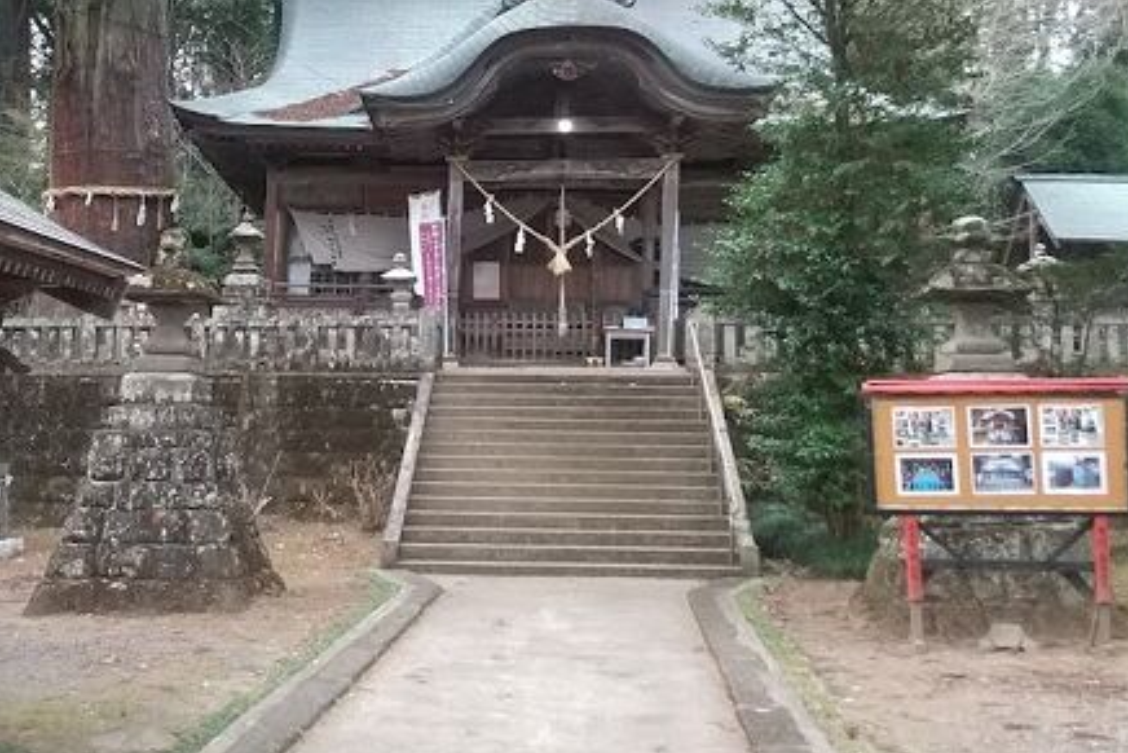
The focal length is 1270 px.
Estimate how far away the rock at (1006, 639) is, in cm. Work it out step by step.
Endpoints: (980, 639), (1033, 642)
True span ≈ 34.5 cm
Span in pixels = √((1033 − 980)² + (642 − 639)²) = 53 px
Distance = focal length × true span / span in pixels = 1270 × 34.5 / 53 = 826.7 cm
